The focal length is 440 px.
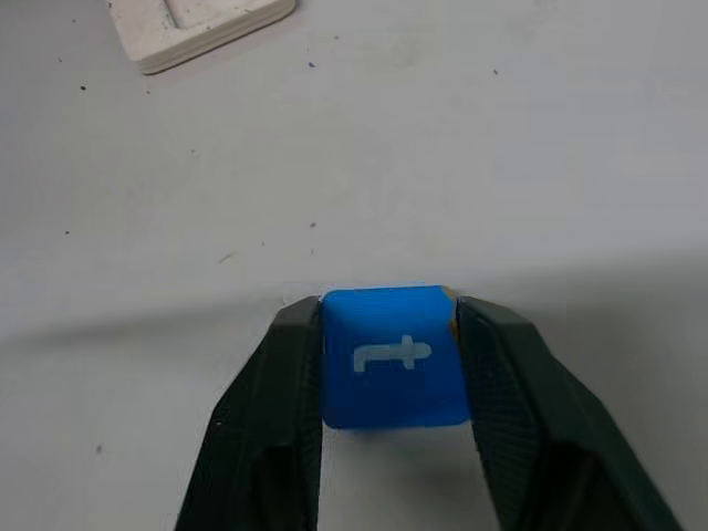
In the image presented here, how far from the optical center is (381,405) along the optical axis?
0.090 metres

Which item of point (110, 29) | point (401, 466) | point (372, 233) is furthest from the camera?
point (110, 29)

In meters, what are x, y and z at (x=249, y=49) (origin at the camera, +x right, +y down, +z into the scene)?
(-0.031, -0.069, 0.138)

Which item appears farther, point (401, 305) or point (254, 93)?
point (254, 93)

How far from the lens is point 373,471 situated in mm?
89

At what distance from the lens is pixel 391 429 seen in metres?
0.091

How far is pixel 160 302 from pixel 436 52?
10.5 centimetres

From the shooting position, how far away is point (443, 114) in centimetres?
12.2

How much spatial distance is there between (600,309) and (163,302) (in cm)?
10.4

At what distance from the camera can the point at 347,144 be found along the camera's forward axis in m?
0.122

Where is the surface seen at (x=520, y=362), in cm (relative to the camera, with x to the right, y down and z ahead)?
(2.7, 1.5, 6.9)

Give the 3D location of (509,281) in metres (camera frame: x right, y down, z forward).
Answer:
(0.039, 0.004, 0.105)

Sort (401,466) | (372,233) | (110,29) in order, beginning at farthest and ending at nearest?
(110,29) → (372,233) → (401,466)

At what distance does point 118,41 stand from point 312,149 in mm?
82

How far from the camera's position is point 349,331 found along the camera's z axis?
9.5 centimetres

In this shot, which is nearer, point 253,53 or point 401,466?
point 401,466

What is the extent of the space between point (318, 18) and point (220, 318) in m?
0.101

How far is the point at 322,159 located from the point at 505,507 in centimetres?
9.1

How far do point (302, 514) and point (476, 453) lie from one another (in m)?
0.040

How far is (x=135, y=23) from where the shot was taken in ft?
0.478

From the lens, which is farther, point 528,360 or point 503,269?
point 503,269

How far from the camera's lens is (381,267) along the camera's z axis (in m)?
0.110

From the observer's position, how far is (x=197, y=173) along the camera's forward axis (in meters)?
0.124
